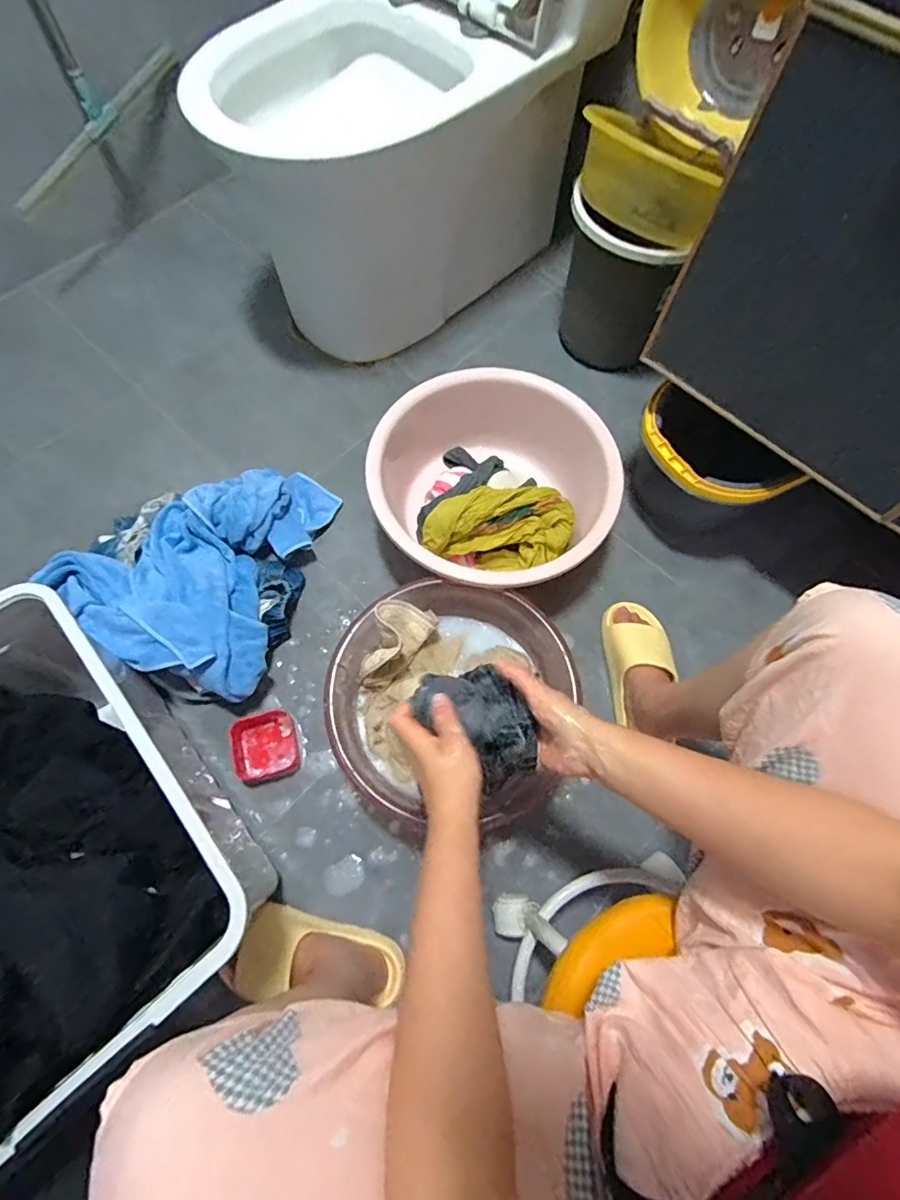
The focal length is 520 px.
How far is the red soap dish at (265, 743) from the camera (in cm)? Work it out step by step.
Endpoints: (232, 757), (299, 740)
True size ≈ 10.6 cm
Apparent size = √((299 − 232)² + (757 − 740)²) = 69 px
Distance from the camera = focal length × true size ÷ apparent size = 520 × 10.6 ÷ 69 = 79.9 cm
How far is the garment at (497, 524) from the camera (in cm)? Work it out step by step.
Endpoints: (419, 529), (575, 529)
True size ≈ 26.3 cm
Apparent size = 575 − 419 = 156 px
Distance from the camera = focal length × true size ÷ apparent size = 520 × 26.3 ÷ 156 = 87.7 cm
